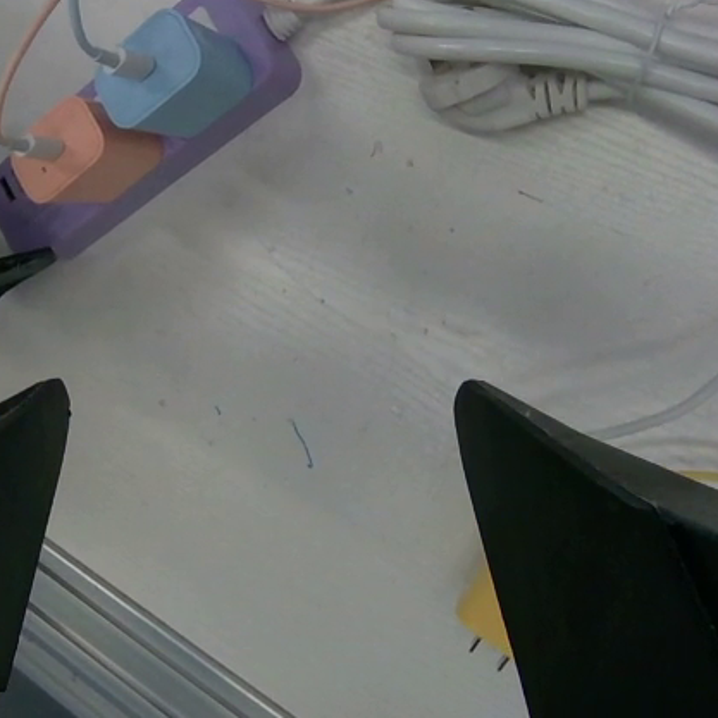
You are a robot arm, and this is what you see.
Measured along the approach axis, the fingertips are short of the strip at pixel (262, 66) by 16 cm.
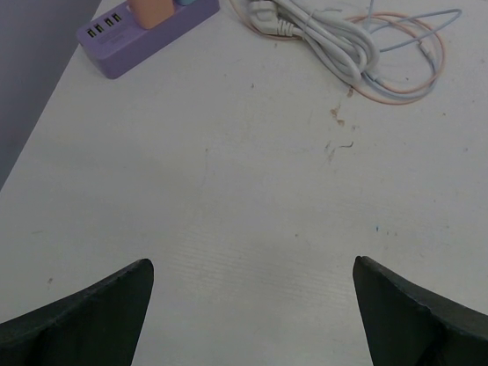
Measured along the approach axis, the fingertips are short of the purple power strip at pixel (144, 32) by 29 cm.
